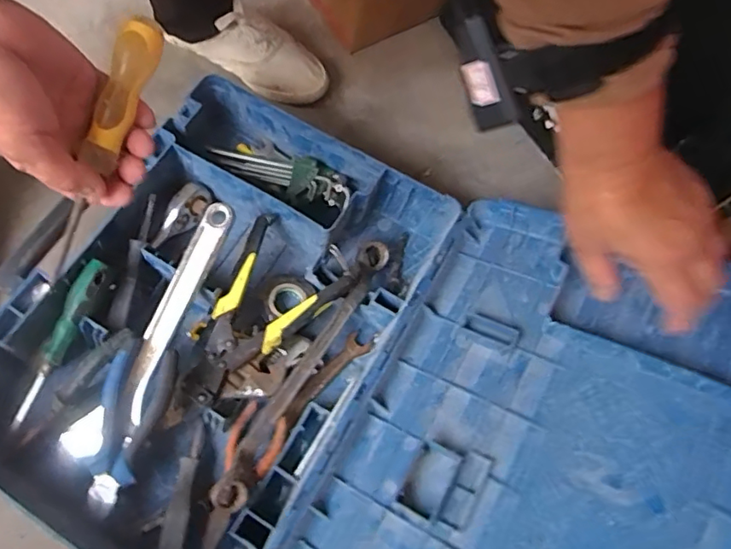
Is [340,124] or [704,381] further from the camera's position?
[340,124]

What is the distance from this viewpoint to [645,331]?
516 mm

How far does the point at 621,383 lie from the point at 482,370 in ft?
0.346

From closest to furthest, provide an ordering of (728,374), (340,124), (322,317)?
1. (728,374)
2. (322,317)
3. (340,124)

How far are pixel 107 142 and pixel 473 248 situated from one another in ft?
1.226

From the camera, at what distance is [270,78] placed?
27.88 inches

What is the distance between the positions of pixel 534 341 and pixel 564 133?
0.211 metres

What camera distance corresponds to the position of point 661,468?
0.463m

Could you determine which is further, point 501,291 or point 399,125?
point 399,125

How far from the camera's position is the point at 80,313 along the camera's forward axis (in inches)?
20.14

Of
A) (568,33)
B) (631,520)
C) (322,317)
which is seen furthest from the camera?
(322,317)

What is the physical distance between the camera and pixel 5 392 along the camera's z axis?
487 millimetres

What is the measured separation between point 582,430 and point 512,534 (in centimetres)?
10.0

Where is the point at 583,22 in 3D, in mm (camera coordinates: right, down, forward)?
(109, -129, 308)

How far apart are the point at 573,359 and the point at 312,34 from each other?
21.36 inches

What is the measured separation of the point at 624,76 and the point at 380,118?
45.1 cm

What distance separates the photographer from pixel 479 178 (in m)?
0.735

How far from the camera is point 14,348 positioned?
1.593ft

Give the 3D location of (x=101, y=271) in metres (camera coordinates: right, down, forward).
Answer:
(-0.258, -0.003, 0.519)

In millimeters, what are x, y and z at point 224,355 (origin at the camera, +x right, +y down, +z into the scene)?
(-139, 79, 538)

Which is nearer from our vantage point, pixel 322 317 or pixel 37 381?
pixel 37 381

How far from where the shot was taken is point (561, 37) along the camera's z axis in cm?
31.3

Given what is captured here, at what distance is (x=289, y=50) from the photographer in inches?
27.94
